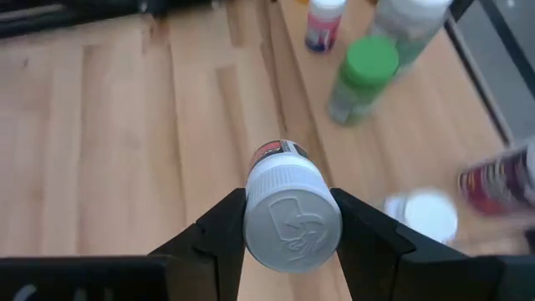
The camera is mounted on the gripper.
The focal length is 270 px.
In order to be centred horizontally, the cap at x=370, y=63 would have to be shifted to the left.
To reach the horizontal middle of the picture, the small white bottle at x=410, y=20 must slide left.
